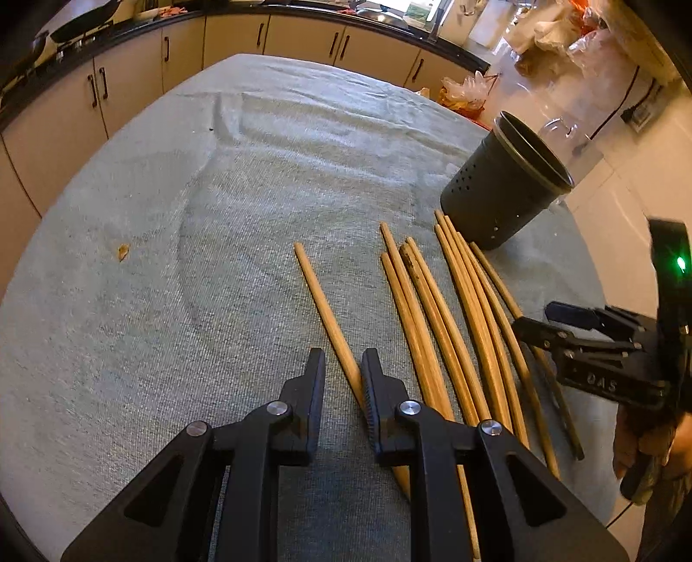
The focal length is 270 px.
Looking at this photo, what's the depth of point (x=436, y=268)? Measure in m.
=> Its depth is about 0.182 m.
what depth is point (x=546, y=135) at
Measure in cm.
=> It's roughly 31.9 cm from the lens.
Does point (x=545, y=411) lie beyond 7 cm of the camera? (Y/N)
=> Y.
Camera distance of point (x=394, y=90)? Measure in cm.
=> About 35.5 cm from the camera.
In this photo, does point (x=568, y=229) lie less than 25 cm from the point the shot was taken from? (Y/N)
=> N.
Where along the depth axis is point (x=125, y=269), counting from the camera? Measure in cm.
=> Close to 11.7 cm.
